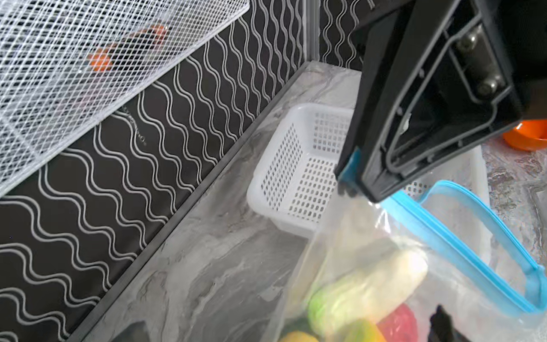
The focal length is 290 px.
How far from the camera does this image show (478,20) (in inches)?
4.12

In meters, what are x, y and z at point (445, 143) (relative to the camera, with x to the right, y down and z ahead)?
(0.074, -0.011, 0.119)

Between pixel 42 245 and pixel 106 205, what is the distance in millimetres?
92

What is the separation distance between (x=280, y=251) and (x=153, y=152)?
27.8 centimetres

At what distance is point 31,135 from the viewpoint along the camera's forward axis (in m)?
0.234

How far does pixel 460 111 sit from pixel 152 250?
0.551 metres

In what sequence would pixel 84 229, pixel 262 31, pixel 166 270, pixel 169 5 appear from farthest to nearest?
pixel 262 31 → pixel 166 270 → pixel 84 229 → pixel 169 5

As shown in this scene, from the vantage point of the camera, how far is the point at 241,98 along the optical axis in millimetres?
703

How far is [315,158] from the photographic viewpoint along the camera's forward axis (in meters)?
0.622

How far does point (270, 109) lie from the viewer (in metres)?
0.799

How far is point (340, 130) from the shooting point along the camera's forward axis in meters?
0.567

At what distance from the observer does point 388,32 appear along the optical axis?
0.129 m

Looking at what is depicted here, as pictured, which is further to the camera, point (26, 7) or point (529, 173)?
point (529, 173)

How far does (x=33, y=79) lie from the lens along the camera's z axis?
0.743 ft

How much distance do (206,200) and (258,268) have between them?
0.587 ft

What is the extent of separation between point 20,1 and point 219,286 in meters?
0.400

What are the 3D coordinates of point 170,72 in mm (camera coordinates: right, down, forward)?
(-177, -160, 514)

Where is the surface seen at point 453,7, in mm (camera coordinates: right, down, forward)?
(67, -56, 102)

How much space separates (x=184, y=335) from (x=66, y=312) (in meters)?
0.190

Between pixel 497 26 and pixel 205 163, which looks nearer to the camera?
pixel 497 26

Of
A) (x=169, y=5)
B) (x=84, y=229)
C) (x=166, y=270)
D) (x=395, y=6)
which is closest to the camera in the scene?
(x=395, y=6)

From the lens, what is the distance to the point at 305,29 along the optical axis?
34.63 inches

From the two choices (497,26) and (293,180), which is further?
(293,180)
